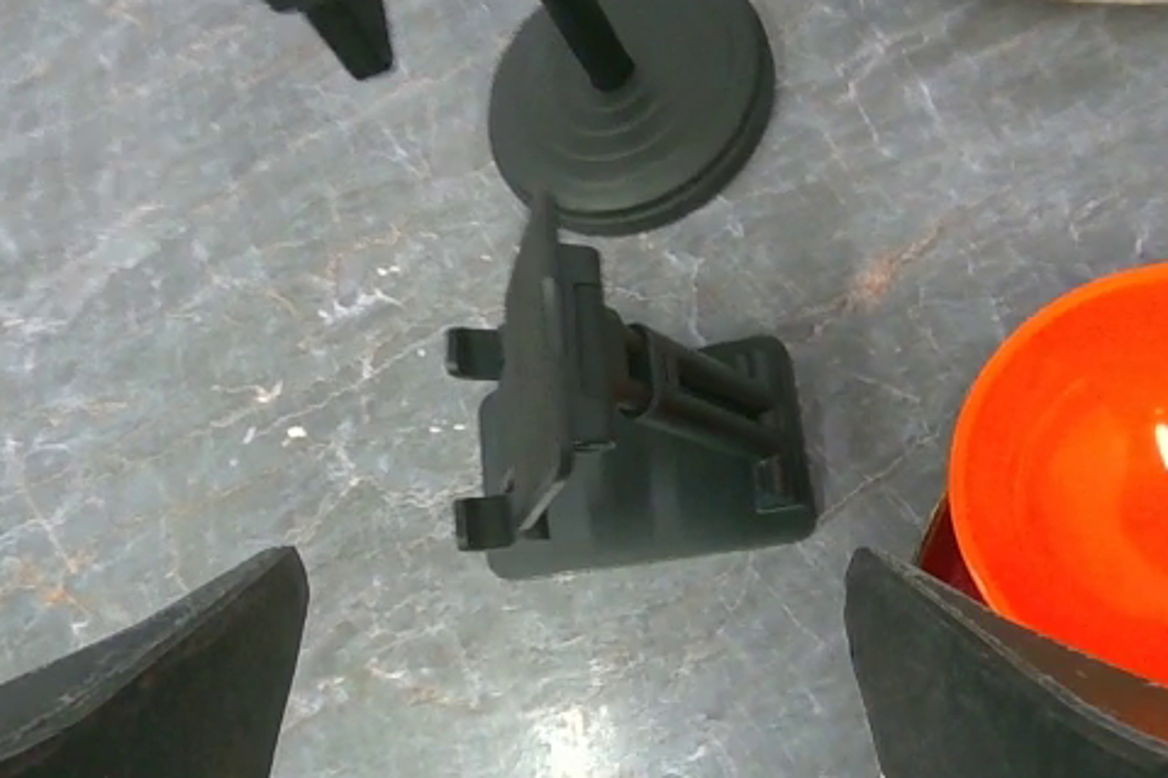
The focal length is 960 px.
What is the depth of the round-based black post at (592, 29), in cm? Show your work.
Physical size ≈ 9.3 cm
Edge pixels: (509, 46), (746, 0)
Size in pixels = √((746 − 509)² + (46 − 0)²) = 241 px
Depth = focal length × physical size ÷ size in pixels = 960 × 9.3 ÷ 241 = 37.0 cm
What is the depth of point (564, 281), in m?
0.213
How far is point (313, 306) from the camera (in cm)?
40.0
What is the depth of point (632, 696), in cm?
31.6
